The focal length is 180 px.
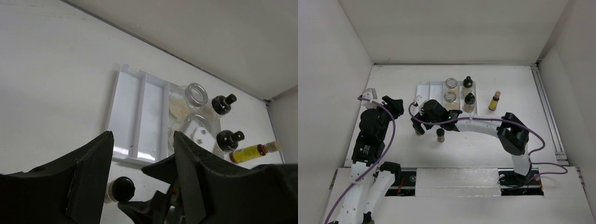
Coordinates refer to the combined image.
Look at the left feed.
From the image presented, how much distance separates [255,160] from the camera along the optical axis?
0.681 meters

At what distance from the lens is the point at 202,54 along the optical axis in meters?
0.717

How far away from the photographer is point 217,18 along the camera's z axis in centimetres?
58.7

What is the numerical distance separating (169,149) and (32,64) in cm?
40.3

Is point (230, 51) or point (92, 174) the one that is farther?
point (230, 51)

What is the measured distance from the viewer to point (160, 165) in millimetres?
318

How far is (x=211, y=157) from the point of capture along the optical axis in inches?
3.52

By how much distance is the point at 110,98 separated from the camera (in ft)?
1.595

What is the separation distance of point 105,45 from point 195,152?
21.19 inches

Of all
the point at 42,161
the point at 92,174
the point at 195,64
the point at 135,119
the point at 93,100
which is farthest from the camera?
the point at 195,64

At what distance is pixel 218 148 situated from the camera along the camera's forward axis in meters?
0.486

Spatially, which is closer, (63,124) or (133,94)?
(63,124)

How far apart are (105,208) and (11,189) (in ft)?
1.232

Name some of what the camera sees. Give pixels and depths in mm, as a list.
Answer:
- tray (140, 117): 488 mm

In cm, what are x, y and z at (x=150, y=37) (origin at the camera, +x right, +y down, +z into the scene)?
(0.1, -28.1, 66.0)

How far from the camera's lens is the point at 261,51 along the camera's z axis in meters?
0.685

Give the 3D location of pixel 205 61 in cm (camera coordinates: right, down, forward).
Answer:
(22.9, -21.8, 74.5)

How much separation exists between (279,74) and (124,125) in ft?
2.394
